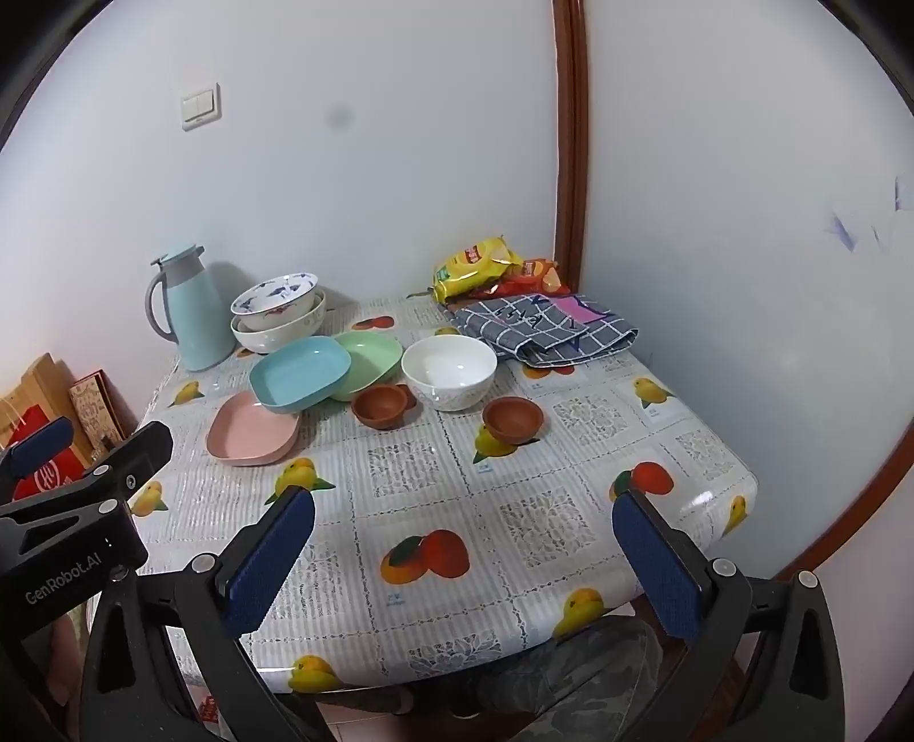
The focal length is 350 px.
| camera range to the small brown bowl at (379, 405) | 450 millimetres |
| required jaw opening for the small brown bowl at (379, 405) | 71 millimetres |
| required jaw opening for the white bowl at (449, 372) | 116 millimetres |
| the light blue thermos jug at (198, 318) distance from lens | 507 millimetres |
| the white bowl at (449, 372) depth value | 494 millimetres |
